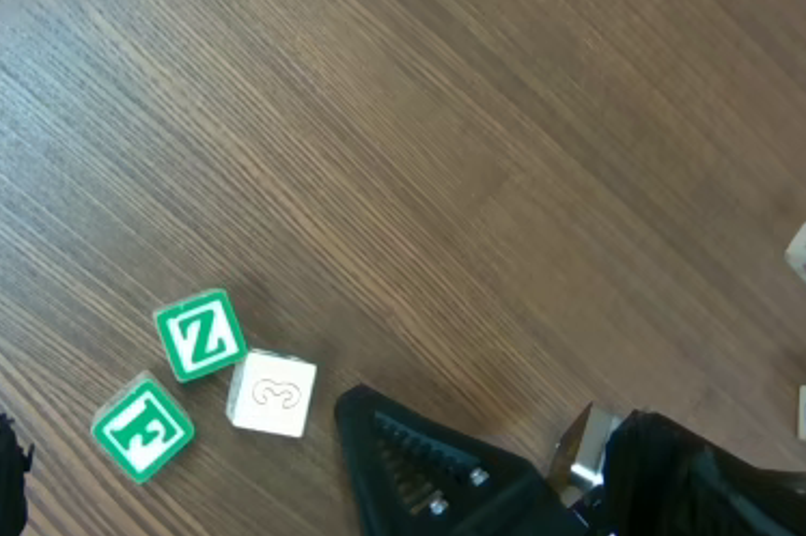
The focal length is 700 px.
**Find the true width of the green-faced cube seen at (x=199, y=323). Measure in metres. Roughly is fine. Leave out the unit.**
0.03

